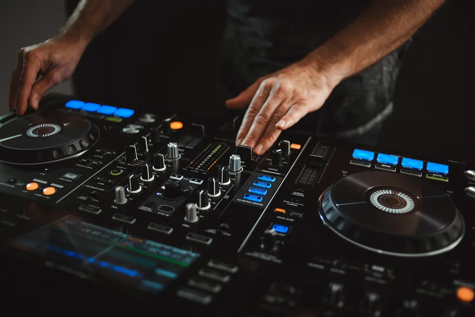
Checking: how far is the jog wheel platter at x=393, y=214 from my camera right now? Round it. 77 cm
